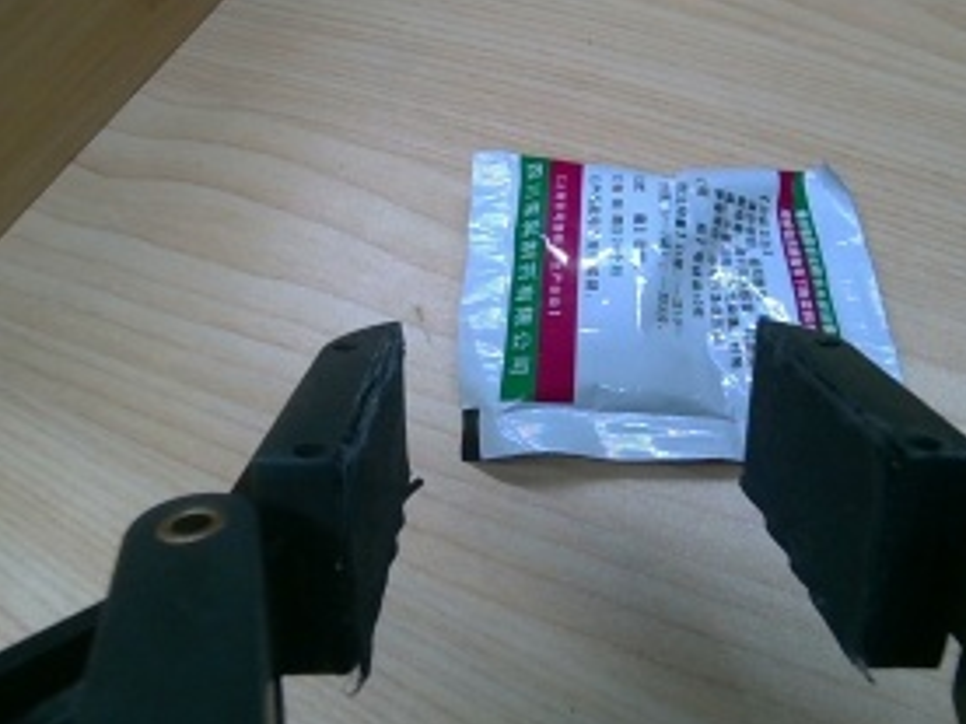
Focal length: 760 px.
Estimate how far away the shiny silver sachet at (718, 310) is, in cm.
14.8
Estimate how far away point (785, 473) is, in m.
0.088
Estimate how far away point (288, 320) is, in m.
0.164
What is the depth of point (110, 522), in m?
0.143
